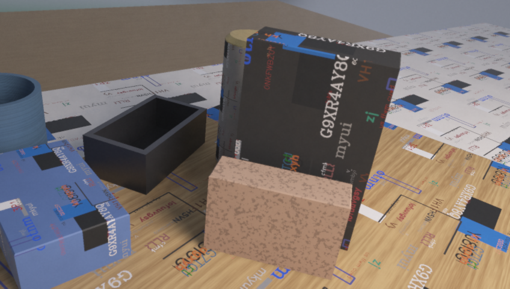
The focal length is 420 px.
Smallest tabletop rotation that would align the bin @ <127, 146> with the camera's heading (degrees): 18
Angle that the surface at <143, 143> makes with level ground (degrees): 0
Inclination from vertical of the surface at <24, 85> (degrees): 0
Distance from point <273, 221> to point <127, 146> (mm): 151
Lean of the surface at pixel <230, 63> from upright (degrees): 0
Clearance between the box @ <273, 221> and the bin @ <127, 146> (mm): 72
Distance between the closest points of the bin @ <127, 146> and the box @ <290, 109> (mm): 74
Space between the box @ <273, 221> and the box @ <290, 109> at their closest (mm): 6
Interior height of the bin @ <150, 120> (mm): 36
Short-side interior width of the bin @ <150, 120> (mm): 53
